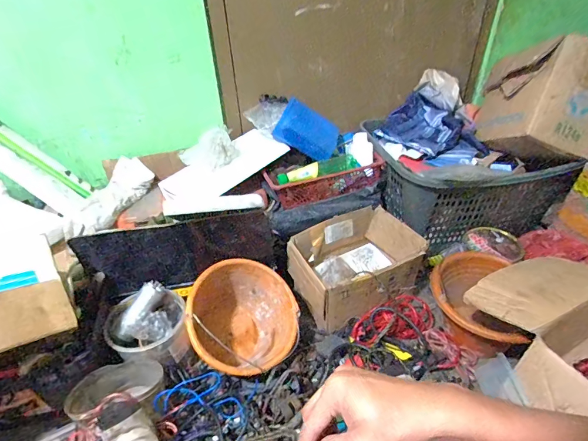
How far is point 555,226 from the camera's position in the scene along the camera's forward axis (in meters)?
1.031

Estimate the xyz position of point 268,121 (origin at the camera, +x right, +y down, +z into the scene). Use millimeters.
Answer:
(-71, -273, 1001)

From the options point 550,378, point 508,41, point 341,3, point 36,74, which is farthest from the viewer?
point 508,41

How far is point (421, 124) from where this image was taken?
3.771ft

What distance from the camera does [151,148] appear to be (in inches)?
40.77

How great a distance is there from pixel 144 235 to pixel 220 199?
197 millimetres

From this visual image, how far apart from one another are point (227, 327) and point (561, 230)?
3.172 ft

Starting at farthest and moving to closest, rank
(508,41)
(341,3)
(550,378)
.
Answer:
(508,41) > (341,3) > (550,378)

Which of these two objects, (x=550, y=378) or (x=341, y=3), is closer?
(x=550, y=378)

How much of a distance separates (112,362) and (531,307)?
86.0cm

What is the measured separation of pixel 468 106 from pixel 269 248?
2.660 ft

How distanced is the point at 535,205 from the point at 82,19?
4.140ft

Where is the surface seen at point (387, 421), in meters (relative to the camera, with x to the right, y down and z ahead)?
(0.075, 0.160, 0.284)

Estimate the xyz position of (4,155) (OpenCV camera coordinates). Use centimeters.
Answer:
(-66.5, -15.0, 84.6)

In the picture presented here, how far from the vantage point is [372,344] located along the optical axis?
2.777 ft

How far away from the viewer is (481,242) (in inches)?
38.99

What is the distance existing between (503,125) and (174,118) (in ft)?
2.956

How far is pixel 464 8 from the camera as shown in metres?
1.082

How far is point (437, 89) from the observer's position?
3.796ft

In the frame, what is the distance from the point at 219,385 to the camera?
29.67 inches

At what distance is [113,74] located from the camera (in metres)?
0.923

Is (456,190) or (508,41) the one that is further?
(508,41)
